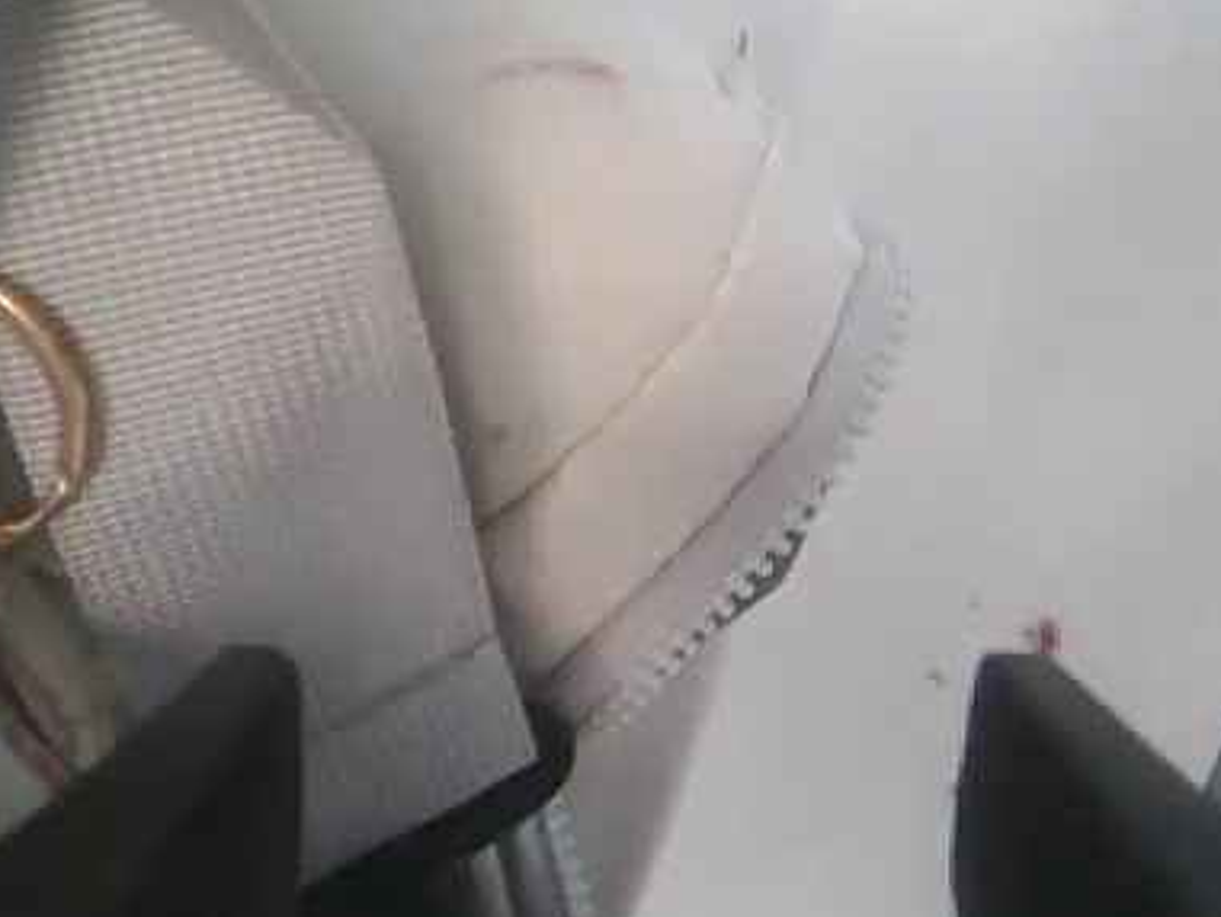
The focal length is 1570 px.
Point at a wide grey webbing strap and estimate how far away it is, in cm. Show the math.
Pixel: (132, 155)
Opposite edges: (23, 278), (364, 154)
Size in the image = sqrt((364 - 23)**2 + (278 - 154)**2) = 363 px
True size ~ 3.2 cm
Depth = focal length * true size / size in the image = 1570 * 3.2 / 363 = 13.8 cm
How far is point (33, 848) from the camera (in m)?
0.085
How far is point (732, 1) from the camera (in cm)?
23.2
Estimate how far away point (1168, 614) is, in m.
0.436
